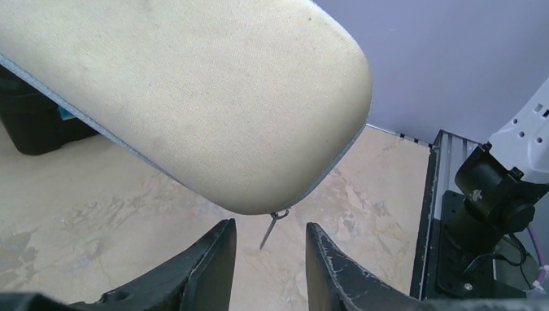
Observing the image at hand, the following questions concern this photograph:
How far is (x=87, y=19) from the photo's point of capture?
0.103m

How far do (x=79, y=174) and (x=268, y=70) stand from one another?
0.479 metres

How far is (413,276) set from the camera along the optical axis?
0.431 m

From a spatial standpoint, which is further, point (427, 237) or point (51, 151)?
point (51, 151)

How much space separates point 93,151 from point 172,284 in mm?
520

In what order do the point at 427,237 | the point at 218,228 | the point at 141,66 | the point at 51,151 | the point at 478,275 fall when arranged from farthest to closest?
the point at 51,151, the point at 427,237, the point at 478,275, the point at 218,228, the point at 141,66

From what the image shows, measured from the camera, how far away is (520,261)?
453mm

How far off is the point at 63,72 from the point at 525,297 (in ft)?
1.724

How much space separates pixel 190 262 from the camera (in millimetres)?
98

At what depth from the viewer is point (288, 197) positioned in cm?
10.7

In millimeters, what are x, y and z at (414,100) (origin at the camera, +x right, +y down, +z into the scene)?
(282, -110, 700)

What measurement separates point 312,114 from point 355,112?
0.56 inches

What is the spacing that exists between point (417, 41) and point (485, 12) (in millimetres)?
113

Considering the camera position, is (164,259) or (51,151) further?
(51,151)

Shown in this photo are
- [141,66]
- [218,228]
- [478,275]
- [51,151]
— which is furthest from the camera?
[51,151]

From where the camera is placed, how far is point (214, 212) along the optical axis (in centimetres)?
47.2

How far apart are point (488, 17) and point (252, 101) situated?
2.071ft

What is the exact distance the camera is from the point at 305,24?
10.4 cm

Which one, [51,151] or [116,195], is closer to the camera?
[116,195]

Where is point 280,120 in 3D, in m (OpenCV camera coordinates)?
(0.002, -0.010, 0.101)

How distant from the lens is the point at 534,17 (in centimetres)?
54.7

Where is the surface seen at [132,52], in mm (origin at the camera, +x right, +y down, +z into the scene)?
(-40, -29, 102)

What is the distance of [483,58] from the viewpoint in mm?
608
